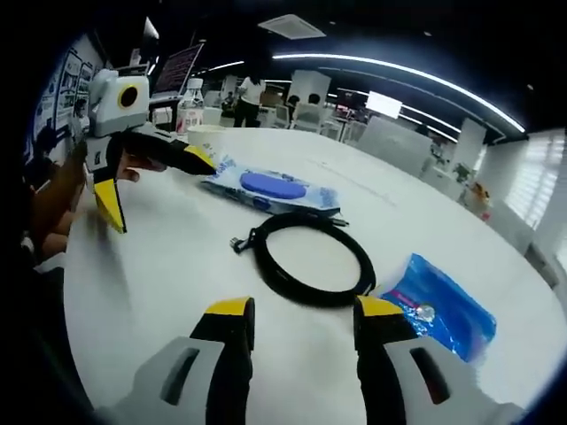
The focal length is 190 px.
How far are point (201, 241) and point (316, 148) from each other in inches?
24.68

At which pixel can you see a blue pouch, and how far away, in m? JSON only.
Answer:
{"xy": [442, 305], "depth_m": 0.117}

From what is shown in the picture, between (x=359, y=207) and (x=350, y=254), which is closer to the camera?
(x=350, y=254)

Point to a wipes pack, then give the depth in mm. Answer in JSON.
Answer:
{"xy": [269, 189], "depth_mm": 269}

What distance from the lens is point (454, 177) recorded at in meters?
2.38

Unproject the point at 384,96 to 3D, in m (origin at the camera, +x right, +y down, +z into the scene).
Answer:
(1.502, -2.172, 2.658)

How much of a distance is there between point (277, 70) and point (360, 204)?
5.43m

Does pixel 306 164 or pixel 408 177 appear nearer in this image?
pixel 306 164

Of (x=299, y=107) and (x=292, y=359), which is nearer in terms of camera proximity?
(x=292, y=359)

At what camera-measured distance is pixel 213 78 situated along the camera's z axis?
12.761ft

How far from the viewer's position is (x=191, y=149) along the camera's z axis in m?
0.19

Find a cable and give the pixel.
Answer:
(305, 261)

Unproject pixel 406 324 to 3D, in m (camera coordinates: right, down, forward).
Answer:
(0.047, 0.048, 0.065)

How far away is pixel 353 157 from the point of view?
0.74 m

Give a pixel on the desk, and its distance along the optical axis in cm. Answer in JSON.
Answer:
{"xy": [159, 266], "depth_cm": 13.4}

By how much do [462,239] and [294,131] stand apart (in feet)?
3.16

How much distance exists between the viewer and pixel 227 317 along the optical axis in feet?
0.27

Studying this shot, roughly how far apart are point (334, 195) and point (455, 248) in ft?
0.97

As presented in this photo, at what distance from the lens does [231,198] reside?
258mm

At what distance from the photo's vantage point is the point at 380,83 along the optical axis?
3.60 meters

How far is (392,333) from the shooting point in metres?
0.06
